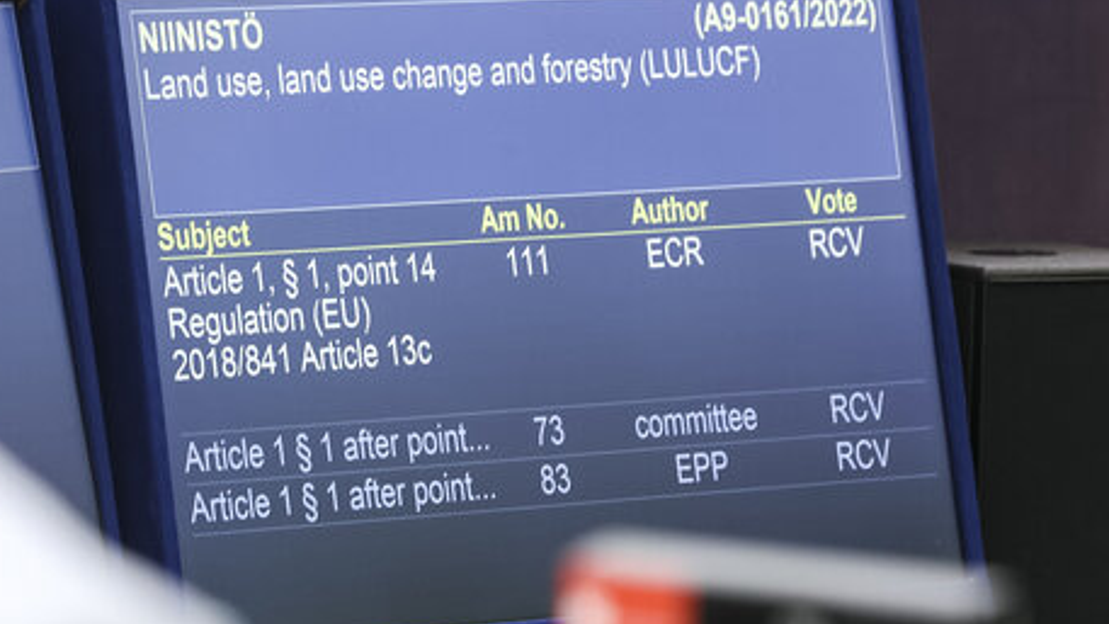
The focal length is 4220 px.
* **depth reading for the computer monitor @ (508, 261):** 4.30 metres.
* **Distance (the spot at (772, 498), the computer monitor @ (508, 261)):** 0.38 metres.
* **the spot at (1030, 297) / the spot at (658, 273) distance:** 0.49 metres.
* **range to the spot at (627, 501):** 4.33 metres.
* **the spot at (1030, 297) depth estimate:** 4.58 metres.
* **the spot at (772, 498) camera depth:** 4.39 metres.
